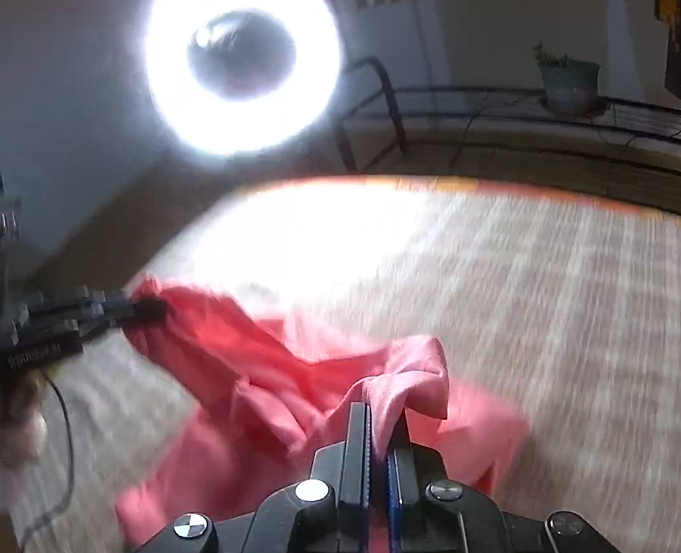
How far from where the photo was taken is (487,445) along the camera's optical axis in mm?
172

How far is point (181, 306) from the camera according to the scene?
0.234m

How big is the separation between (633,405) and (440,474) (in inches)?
6.97

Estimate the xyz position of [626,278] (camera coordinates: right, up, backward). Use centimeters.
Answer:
(22.6, 0.3, -25.0)

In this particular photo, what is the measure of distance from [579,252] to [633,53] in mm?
1096

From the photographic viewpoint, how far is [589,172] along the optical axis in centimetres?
94.6

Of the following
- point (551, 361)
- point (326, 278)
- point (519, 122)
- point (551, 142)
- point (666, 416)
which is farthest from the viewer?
point (551, 142)

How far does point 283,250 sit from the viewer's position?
0.424 m

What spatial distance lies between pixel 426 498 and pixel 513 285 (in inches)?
9.66

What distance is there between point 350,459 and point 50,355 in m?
0.188

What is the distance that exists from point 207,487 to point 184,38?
1.760ft

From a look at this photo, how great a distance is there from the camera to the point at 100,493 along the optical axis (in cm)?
24.0

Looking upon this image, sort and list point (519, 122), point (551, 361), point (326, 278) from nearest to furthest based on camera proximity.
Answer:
point (551, 361), point (326, 278), point (519, 122)

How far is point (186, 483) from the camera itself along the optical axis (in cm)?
21.7

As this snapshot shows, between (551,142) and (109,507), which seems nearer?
(109,507)

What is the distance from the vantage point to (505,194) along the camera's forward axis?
389mm

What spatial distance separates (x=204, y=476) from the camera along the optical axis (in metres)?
0.213

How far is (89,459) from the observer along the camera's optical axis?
0.272 metres

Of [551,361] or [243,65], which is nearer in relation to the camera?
[551,361]

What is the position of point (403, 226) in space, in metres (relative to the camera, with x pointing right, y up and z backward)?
(0.063, 0.051, -0.390)

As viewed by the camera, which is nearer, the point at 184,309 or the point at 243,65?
the point at 184,309

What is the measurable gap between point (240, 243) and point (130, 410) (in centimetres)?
24.5

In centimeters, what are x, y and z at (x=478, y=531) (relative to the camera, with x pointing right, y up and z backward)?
(2.6, -4.8, -5.9)
